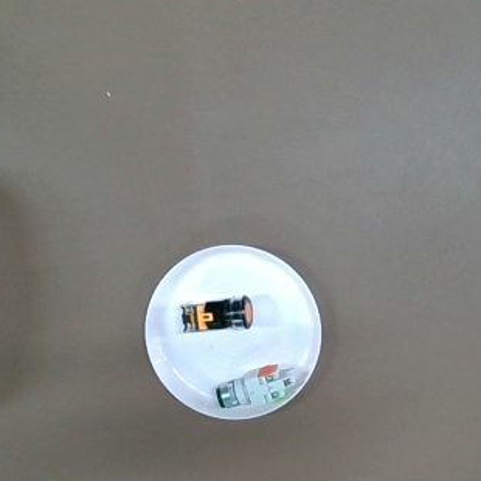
So if the orange switch at column 218, row 315 were to go to where the plate at column 286, row 304 is, what's that move in the camera's left/right, up/down and forward/back? right by 2.6 inches, then up by 0.4 inches, then forward by 1.2 inches
Is the plate at column 286, row 304 over 3 inches across? (Y/N) Y
